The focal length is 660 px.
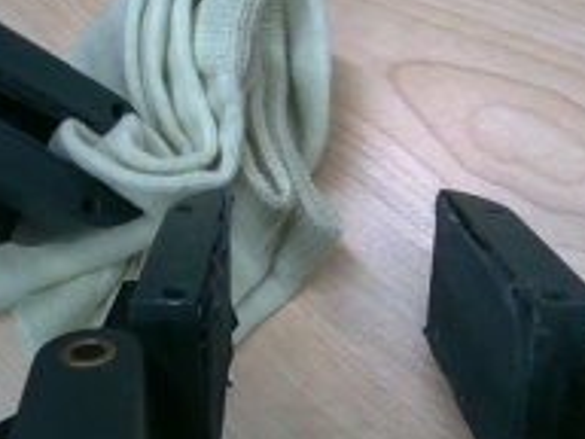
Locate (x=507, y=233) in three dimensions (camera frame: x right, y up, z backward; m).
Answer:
(0.026, -0.002, -0.083)

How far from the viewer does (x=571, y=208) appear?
121mm

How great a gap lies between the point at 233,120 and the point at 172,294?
0.156ft

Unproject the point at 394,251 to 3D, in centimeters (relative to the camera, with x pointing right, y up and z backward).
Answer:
(1.9, -0.6, -12.6)

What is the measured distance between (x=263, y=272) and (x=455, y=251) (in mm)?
48

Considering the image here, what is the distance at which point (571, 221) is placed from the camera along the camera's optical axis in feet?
0.393

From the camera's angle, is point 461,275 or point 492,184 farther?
point 492,184

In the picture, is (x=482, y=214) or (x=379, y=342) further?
(x=379, y=342)

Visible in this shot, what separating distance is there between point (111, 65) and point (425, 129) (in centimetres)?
6.2

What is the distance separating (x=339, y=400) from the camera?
12.0cm

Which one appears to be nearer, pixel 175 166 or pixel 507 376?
pixel 507 376

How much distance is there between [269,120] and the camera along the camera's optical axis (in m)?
0.122

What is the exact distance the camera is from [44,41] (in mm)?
167

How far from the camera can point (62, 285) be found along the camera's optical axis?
0.129 metres

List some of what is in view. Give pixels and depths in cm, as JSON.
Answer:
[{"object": "sock", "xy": [242, 32], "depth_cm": 11.3}]

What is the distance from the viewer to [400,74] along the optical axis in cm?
13.8

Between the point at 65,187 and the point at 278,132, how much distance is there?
0.040 meters

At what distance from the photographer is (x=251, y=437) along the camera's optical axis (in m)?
0.122
